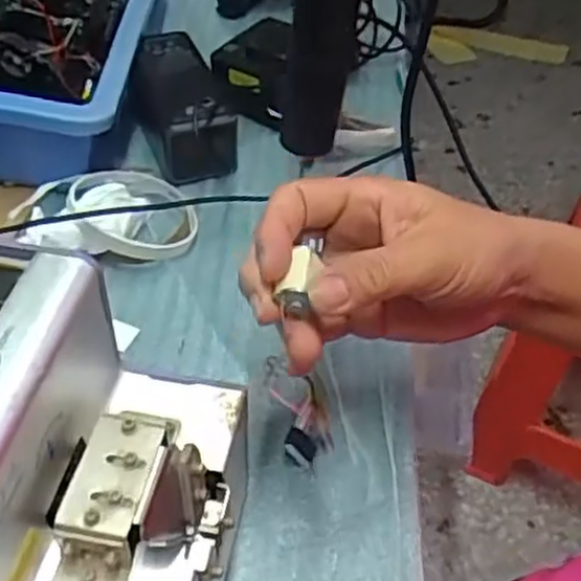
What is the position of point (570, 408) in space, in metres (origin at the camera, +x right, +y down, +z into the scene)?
(0.386, 0.162, 1.075)

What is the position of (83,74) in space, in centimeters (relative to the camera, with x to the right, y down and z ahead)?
(-15.0, -15.7, 54.3)

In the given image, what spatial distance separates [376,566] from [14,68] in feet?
1.25

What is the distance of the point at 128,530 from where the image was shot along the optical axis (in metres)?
0.26

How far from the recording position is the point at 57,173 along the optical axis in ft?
1.67

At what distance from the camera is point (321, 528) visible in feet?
1.22

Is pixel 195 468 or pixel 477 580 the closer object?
pixel 195 468

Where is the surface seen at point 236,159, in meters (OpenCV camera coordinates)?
(-0.039, -0.093, 0.536)

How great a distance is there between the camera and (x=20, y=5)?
1.634 feet

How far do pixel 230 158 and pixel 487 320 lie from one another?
0.23 m

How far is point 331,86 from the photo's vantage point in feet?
1.42

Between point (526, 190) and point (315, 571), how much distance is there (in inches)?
56.40

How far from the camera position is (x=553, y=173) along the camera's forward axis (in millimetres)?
1704

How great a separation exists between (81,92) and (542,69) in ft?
5.28

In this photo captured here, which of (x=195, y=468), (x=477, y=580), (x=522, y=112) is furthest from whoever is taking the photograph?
(x=522, y=112)

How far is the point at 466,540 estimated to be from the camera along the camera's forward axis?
1125 mm

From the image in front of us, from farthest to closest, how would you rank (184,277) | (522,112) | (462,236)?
(522,112)
(184,277)
(462,236)

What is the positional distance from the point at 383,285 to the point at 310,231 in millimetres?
46

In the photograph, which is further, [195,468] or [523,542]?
[523,542]

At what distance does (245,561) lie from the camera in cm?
35.8

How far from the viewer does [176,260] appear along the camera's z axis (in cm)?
48.2

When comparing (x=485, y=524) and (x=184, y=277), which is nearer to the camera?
(x=184, y=277)

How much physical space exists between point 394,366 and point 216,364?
97 millimetres
